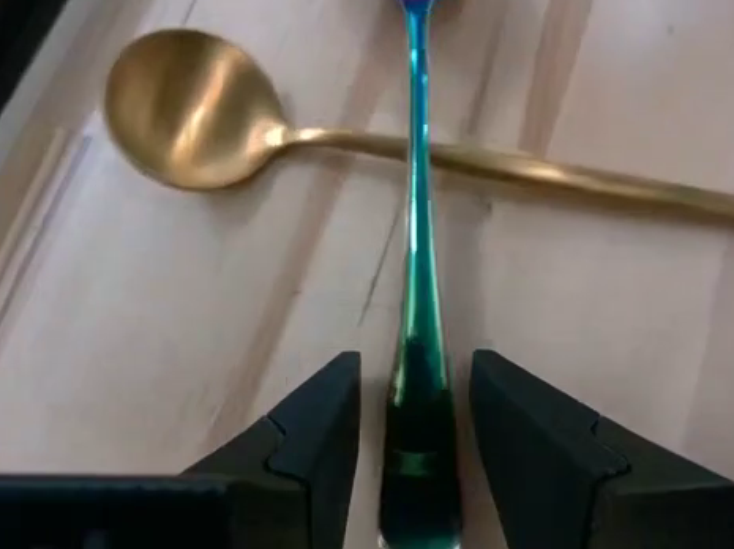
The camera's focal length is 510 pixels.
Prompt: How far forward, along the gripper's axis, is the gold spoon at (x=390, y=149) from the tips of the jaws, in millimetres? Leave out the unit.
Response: 30

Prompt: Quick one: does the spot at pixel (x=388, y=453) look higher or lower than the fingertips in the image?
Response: Lower.

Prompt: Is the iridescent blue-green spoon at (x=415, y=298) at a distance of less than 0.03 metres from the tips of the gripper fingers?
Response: Yes.

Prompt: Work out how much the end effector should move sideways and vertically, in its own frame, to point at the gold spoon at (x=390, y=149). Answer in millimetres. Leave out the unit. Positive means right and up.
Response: [-7, 45]

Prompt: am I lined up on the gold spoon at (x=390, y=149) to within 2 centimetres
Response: No.

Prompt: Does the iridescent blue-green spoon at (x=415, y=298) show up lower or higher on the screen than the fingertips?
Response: Higher.

